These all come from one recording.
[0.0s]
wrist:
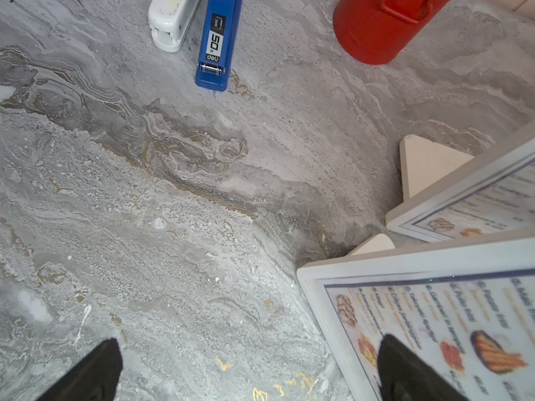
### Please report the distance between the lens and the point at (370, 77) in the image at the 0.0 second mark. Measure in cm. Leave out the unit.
31.3

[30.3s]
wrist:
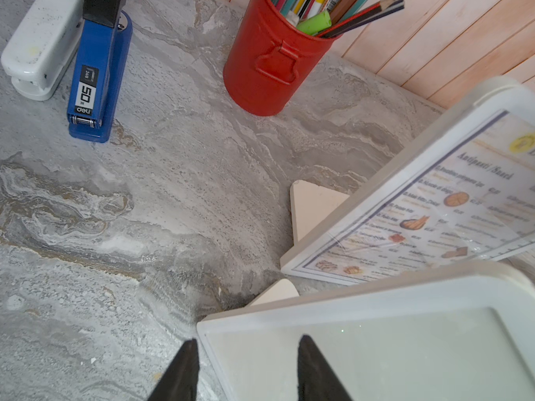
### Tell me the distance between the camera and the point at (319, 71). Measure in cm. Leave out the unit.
40.1

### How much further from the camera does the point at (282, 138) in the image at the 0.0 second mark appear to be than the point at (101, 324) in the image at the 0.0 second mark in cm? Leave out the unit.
6.6

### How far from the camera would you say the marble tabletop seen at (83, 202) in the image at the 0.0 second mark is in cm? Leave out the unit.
21.8

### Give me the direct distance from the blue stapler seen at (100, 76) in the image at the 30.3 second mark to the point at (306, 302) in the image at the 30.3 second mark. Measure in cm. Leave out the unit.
23.1

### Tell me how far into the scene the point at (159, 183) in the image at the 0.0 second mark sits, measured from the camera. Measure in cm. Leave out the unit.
23.6

